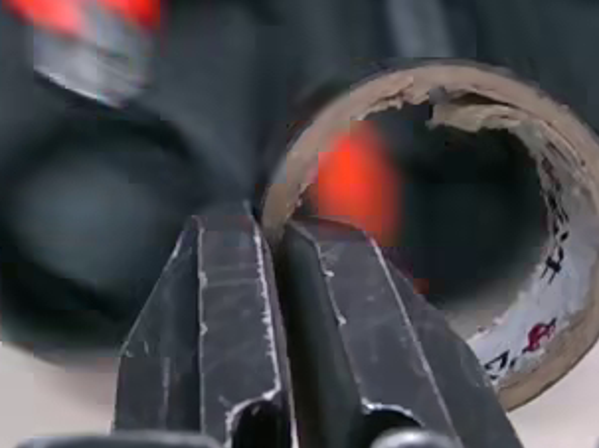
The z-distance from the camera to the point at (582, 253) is 112mm.
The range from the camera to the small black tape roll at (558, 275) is 117mm.
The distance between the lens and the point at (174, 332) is 69mm.
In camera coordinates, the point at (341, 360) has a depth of 65mm.
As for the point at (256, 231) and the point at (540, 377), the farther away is the point at (540, 377).
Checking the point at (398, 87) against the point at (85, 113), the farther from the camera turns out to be the point at (85, 113).
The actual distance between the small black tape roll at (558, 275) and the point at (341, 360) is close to 62mm.
